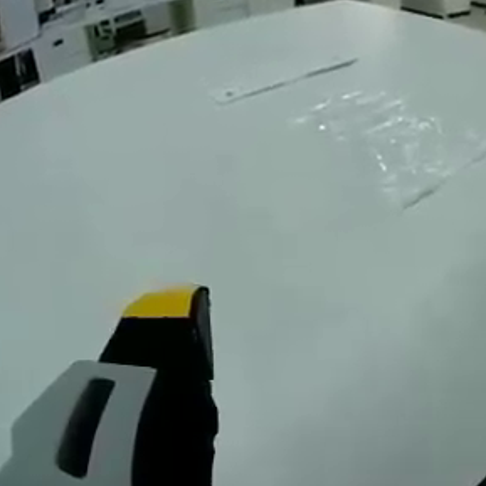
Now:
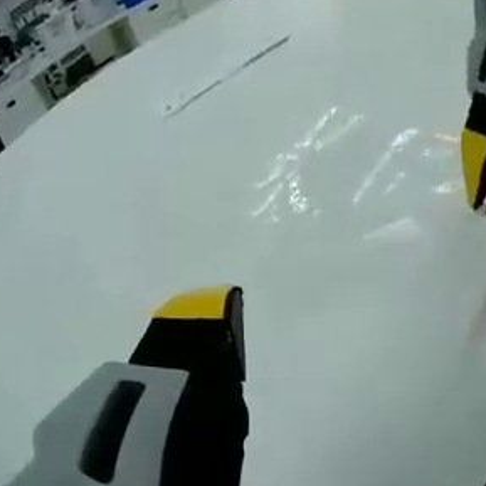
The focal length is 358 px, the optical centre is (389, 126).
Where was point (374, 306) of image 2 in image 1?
[395, 313]
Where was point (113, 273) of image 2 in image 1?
[139, 224]
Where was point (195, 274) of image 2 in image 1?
[227, 247]
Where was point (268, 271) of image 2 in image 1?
[301, 261]
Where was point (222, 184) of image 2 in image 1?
[270, 174]
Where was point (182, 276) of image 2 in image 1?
[212, 245]
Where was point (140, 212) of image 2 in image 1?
[180, 178]
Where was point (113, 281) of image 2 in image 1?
[137, 232]
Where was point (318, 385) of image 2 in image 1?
[327, 372]
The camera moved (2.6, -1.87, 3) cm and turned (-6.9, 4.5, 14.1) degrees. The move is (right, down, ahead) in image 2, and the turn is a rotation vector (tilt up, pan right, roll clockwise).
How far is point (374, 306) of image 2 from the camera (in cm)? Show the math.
Same point in image 1: (395, 313)
Lens distortion: too large to triangulate
Depth ≈ 22.7 cm
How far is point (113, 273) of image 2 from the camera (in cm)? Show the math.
Same point in image 1: (139, 224)
Lens distortion: too large to triangulate
Depth ≈ 25.9 cm
